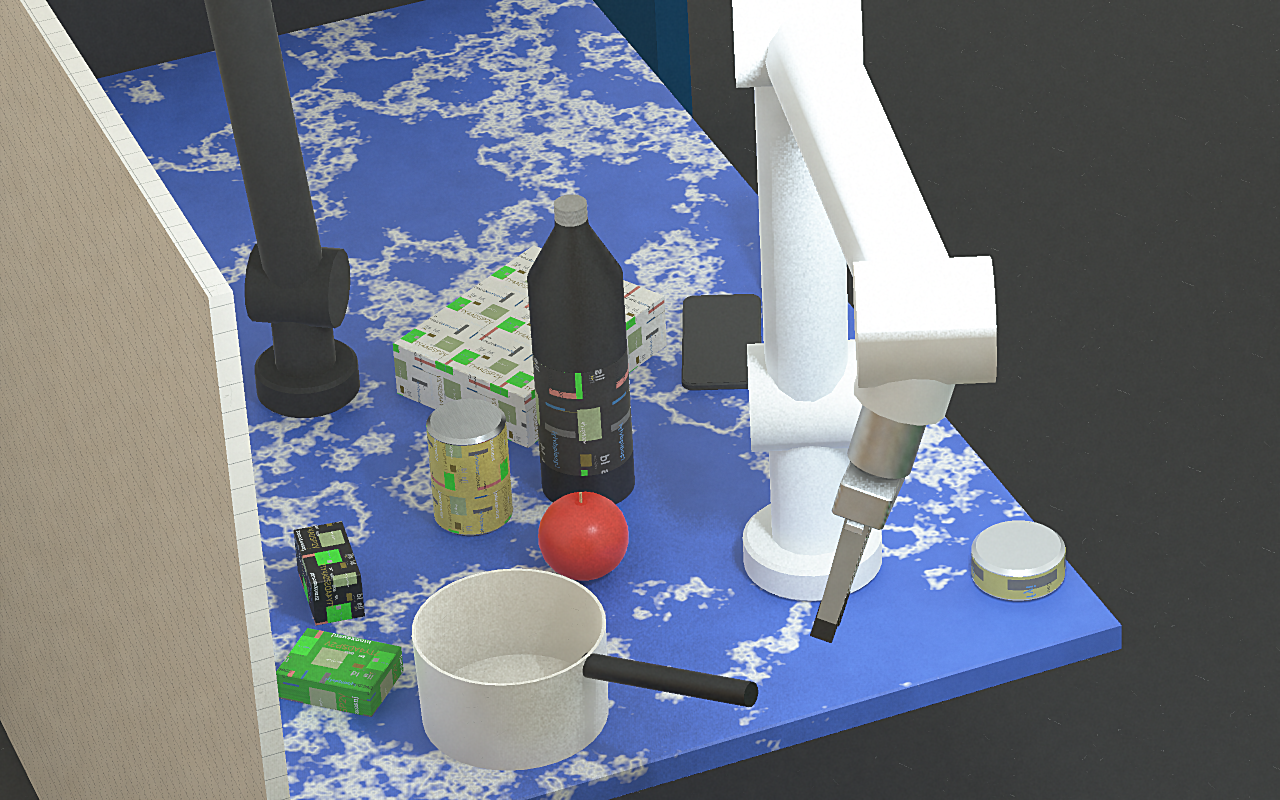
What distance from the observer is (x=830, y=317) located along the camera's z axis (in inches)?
163.67

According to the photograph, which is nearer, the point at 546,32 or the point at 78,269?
the point at 78,269

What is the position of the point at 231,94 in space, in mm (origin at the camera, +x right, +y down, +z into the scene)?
(-374, -280, 4371)

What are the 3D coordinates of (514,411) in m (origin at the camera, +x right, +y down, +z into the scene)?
(-0.119, 0.011, 4.539)

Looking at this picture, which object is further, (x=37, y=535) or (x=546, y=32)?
(x=546, y=32)

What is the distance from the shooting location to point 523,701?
410.2 centimetres

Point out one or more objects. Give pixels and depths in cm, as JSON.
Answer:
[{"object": "pot", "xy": [529, 670], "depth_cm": 425.7}, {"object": "box", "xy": [339, 672], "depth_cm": 422.7}]

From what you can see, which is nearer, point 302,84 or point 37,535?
point 37,535

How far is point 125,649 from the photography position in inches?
174.53

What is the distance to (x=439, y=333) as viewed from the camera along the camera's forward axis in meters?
4.618

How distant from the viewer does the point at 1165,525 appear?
5464 millimetres

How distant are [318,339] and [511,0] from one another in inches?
31.72

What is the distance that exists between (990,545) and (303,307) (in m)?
0.711

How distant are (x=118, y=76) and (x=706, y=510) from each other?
3.484 ft

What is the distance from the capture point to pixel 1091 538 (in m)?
5.450

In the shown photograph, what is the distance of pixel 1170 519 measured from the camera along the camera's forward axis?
5.473 metres

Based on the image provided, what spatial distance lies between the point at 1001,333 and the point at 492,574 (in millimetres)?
1698

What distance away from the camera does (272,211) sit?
4.471m
